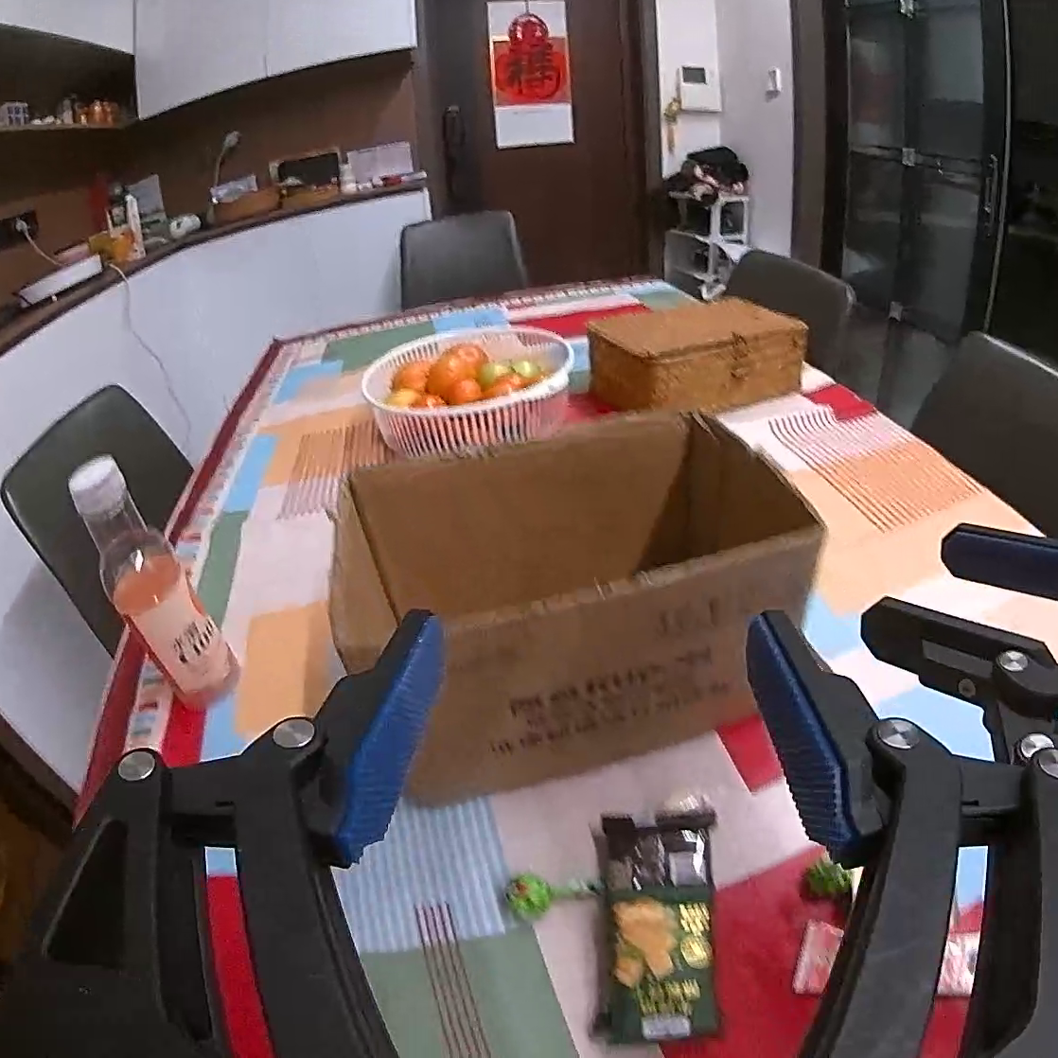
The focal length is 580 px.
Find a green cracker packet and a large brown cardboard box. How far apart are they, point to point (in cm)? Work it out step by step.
Green cracker packet: at (657, 876), depth ≈ 23.8 cm
Large brown cardboard box: at (593, 569), depth ≈ 41.8 cm
Offset across the image ≈ 13.5 cm
Depth offset = 41.8 − 23.8 = 18.0 cm
Straight-line distance = √(offset across the image² + depth offset²) = √(13.5² + 18.0²) = 22.5 cm
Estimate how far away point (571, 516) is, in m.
0.388
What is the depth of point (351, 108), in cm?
171.8
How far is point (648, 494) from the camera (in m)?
0.400
